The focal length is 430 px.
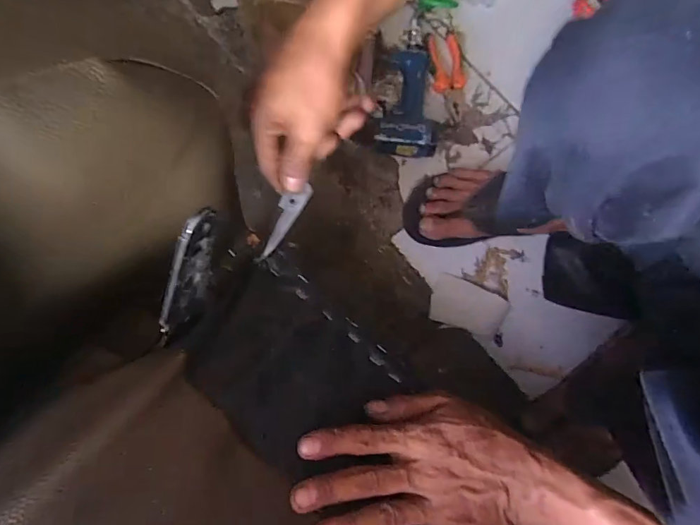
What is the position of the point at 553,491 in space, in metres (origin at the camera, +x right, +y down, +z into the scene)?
(0.141, 0.160, 0.315)

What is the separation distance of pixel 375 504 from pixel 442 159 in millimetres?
513

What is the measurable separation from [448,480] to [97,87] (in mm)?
314

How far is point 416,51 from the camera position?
2.236 ft

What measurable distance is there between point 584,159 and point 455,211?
1.187 ft

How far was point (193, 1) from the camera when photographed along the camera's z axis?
702mm

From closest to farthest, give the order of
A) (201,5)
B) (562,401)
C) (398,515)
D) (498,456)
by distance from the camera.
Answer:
1. (398,515)
2. (498,456)
3. (562,401)
4. (201,5)

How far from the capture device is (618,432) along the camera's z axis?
0.562 m

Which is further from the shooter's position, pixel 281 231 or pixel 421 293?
pixel 421 293

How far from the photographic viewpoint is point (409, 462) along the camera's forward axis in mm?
308

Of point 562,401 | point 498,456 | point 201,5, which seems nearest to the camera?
point 498,456

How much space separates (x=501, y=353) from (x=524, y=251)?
0.150 meters

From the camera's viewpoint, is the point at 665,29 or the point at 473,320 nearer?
the point at 665,29

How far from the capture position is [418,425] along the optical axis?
320 millimetres

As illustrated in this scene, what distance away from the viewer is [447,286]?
62.4cm

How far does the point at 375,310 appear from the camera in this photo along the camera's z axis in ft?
2.018

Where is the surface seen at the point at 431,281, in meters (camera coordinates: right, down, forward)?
(0.115, 0.027, 0.625)

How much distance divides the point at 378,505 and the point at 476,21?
2.417 ft

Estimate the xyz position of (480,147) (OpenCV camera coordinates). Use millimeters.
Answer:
(197, -175, 677)

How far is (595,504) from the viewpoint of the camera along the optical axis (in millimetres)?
308

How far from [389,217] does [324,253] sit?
10.9 centimetres

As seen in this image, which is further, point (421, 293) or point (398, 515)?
point (421, 293)

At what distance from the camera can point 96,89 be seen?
0.171 metres
